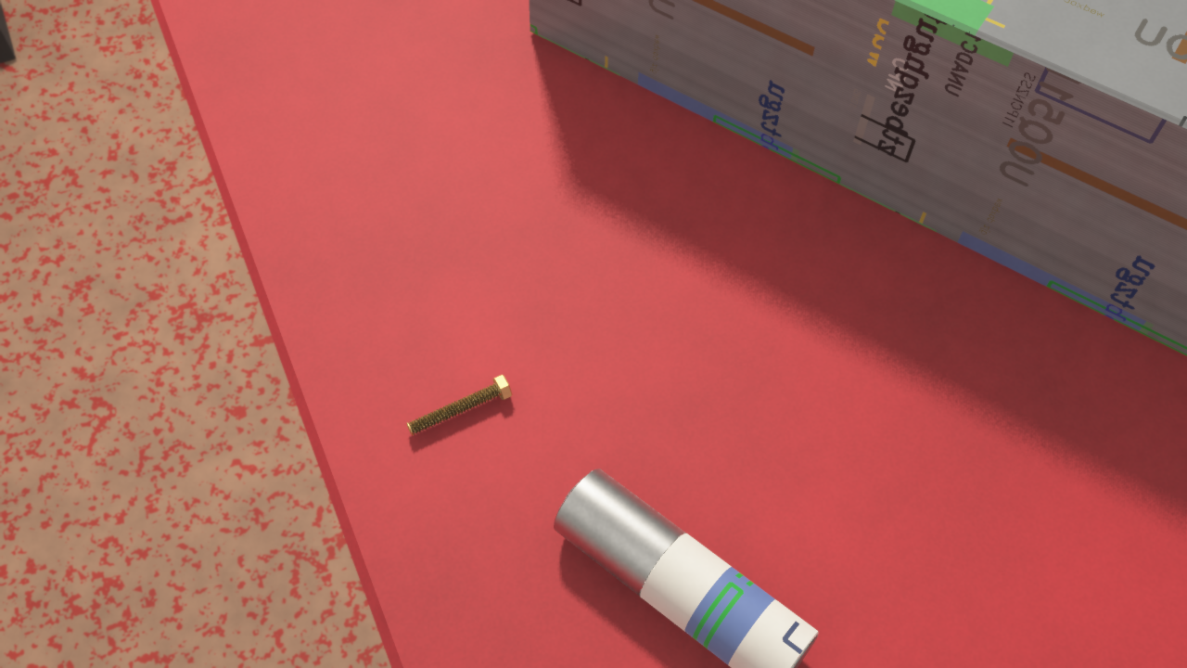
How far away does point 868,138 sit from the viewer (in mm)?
261

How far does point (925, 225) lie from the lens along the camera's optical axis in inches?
10.65

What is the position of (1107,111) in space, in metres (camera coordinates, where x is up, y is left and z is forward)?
(0.041, -0.094, 0.221)

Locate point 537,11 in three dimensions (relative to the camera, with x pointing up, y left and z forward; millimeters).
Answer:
(78, 14, 293)

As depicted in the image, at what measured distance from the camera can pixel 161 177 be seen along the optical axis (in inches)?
57.10

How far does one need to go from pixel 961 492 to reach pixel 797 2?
0.338ft

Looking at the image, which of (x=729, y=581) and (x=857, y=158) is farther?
(x=857, y=158)

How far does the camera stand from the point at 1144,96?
217 mm

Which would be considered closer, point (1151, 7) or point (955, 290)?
point (1151, 7)

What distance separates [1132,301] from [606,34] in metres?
0.131

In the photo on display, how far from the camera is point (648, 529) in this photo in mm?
217

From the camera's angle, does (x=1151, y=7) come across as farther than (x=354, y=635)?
No

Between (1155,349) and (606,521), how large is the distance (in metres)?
0.126

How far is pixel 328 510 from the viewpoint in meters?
1.228

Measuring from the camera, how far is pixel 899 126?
0.829ft

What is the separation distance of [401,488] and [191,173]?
1.316 meters

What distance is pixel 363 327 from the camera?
25.5 cm
